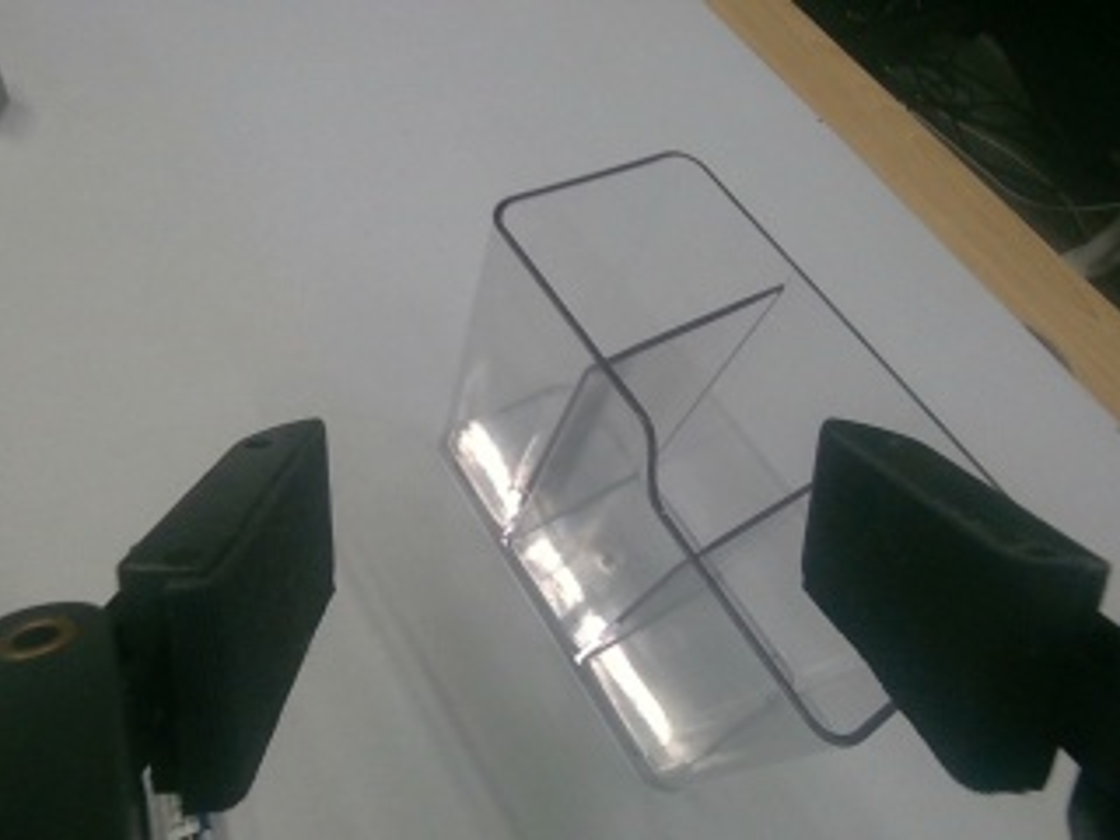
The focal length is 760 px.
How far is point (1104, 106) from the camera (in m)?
1.558
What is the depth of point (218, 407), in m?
0.240
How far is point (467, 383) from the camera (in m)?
0.215
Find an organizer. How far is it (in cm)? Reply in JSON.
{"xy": [666, 358], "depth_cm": 18.1}
